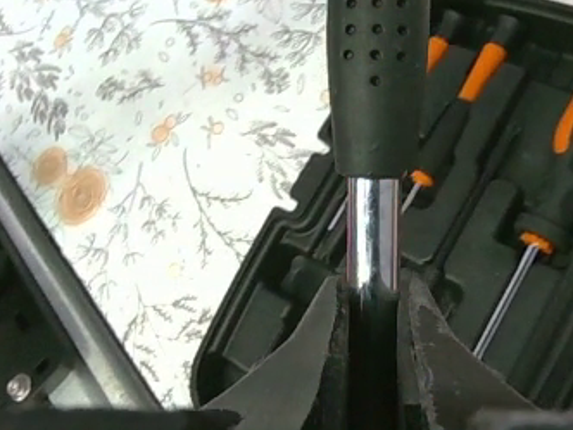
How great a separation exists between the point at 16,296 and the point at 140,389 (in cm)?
10.6

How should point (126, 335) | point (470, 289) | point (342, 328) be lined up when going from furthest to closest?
point (126, 335)
point (470, 289)
point (342, 328)

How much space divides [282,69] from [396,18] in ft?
0.987

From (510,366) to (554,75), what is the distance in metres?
0.147

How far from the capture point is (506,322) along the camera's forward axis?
276 millimetres

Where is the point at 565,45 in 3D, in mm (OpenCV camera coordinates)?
(137, -83, 316)

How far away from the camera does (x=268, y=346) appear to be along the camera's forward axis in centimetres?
32.3

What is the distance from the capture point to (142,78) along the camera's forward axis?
462 mm

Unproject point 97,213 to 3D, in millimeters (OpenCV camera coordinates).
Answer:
(-115, -1, 437)

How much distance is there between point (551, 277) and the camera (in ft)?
0.893

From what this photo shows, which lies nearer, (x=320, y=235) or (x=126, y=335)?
(x=320, y=235)

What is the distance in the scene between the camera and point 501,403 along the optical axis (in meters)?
0.078

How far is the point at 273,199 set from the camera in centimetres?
38.1

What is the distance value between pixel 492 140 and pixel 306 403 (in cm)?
25.3

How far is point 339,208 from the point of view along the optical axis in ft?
1.089

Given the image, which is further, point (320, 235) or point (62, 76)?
point (62, 76)

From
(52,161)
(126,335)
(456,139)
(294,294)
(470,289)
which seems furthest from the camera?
(52,161)

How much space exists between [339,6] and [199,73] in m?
0.333

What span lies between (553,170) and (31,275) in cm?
31.6

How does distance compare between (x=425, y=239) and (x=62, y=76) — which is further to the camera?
(x=62, y=76)

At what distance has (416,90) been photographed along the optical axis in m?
0.118

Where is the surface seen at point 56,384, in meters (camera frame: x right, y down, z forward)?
(-0.129, 0.096, 0.402)

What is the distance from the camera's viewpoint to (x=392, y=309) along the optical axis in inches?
4.91
